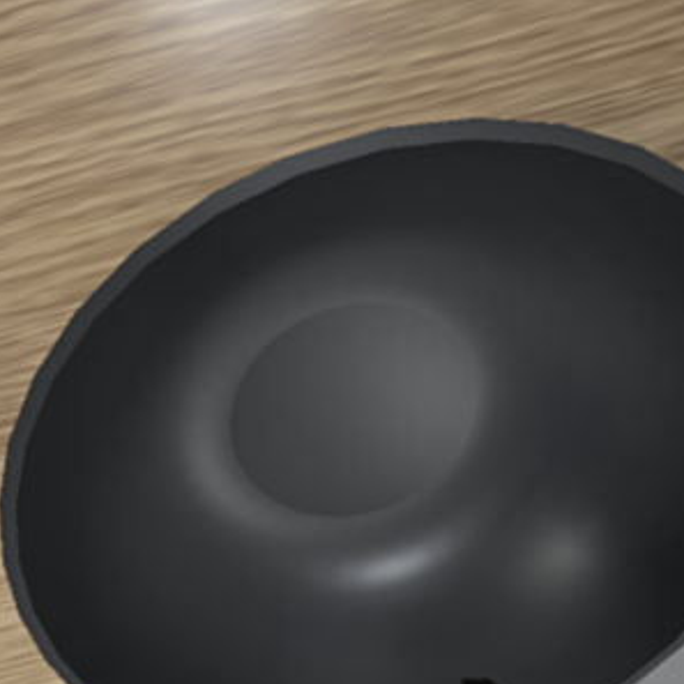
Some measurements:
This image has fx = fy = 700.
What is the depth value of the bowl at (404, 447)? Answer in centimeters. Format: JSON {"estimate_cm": 18.3}
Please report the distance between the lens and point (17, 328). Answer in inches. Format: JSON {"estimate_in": 5.8}
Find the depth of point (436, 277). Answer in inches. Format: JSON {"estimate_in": 6.4}
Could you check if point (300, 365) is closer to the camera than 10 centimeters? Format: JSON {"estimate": false}
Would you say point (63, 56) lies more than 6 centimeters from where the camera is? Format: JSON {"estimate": true}
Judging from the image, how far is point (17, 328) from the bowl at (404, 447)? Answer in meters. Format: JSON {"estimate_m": 0.099}
